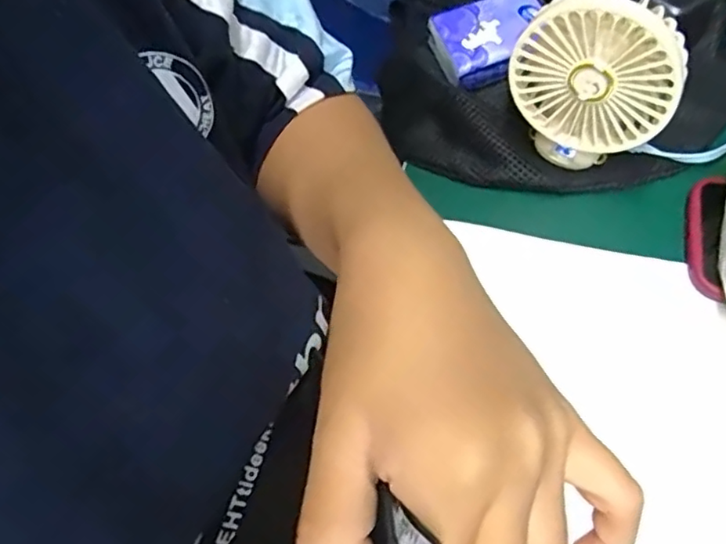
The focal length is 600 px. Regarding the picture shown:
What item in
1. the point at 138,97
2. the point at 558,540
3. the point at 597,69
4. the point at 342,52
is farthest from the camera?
the point at 342,52

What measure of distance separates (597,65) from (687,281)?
0.446ft

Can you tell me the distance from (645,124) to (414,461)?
247mm

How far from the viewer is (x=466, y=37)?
1.284ft

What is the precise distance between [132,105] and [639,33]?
0.750 ft

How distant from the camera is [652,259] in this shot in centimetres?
34.4

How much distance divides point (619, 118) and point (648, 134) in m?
0.018

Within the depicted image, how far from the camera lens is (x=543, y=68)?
1.025 ft

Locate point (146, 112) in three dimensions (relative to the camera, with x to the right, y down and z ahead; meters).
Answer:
(-0.079, -0.059, 0.224)

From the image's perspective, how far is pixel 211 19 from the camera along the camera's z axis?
258 mm

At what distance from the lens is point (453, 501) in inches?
5.59

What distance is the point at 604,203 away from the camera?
363mm

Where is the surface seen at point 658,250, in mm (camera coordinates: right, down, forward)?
(174, -13, 344)

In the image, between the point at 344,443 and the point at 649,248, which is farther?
the point at 649,248

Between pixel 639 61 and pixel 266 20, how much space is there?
0.620 ft

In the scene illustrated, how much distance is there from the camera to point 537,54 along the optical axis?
1.010 feet

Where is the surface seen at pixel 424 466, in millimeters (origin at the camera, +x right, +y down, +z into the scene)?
(15, 46, 145)

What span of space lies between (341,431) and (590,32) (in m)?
0.237

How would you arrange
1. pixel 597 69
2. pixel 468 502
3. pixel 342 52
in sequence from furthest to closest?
pixel 342 52 → pixel 597 69 → pixel 468 502

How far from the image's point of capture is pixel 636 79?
0.963 ft

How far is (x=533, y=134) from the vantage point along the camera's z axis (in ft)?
1.208

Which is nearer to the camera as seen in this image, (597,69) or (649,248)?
(597,69)

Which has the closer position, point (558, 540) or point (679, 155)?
point (558, 540)
